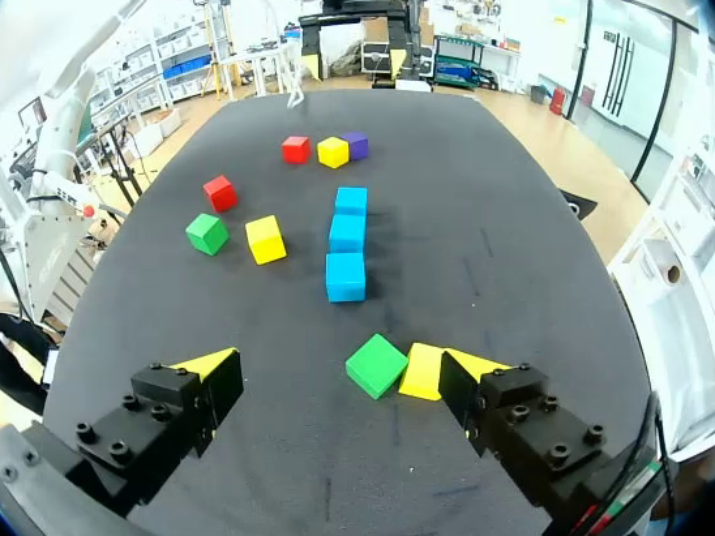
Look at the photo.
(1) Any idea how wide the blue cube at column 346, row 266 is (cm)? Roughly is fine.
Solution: about 3 centimeters
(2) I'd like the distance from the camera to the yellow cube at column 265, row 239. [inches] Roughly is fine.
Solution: about 9 inches
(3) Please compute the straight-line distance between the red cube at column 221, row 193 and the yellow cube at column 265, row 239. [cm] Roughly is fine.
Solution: about 12 centimeters
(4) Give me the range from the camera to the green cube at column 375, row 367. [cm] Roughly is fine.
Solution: about 16 centimeters
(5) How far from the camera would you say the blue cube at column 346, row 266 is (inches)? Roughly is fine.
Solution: about 9 inches
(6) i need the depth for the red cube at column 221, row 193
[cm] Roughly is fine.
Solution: about 30 centimeters
